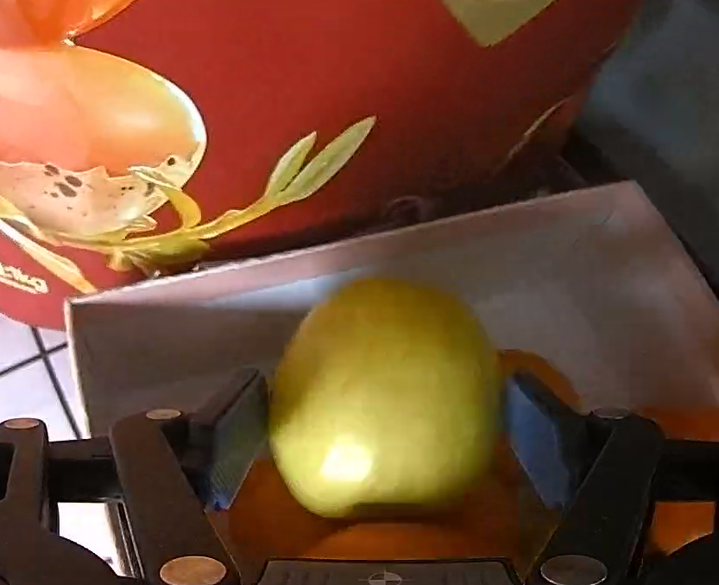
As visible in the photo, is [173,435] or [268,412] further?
[268,412]

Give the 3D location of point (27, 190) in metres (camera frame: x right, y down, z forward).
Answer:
(-0.088, -0.025, 0.154)

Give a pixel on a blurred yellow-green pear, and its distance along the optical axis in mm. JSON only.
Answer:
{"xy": [385, 405], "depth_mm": 124}

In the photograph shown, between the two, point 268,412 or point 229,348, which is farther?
point 229,348

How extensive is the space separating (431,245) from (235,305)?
0.062 m

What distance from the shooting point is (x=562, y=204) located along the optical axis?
21.2 centimetres

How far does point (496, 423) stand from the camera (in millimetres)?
130

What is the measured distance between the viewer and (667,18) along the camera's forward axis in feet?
0.714

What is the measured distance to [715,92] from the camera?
213 millimetres

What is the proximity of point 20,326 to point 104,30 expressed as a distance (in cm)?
14.5

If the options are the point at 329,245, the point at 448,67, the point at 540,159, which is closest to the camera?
the point at 448,67

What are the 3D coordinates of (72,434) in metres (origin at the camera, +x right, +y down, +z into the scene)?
(-0.100, 0.051, 0.207)

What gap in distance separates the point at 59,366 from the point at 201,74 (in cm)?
13.6

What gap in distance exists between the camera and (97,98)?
13.2cm

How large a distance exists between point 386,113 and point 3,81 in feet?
0.314

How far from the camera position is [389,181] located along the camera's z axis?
0.186 meters

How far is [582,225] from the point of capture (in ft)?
0.754

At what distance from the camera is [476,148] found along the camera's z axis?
191 mm
